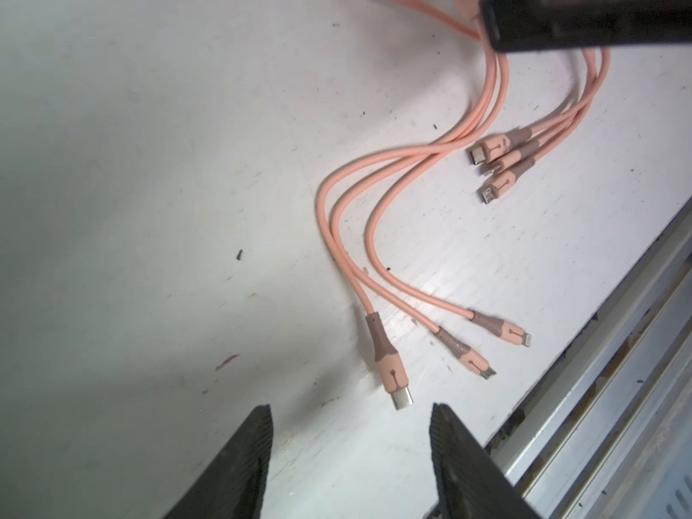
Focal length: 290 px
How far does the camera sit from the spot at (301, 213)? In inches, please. Approximately 5.2 inches.
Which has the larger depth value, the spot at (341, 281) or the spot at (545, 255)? Farther: the spot at (545, 255)
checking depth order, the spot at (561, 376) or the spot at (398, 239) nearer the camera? The spot at (398, 239).
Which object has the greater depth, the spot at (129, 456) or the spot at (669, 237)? The spot at (669, 237) is deeper.
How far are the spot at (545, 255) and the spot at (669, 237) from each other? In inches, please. Approximately 4.1 inches.
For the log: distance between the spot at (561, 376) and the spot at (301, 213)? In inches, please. Roughly 6.8 inches in a straight line.
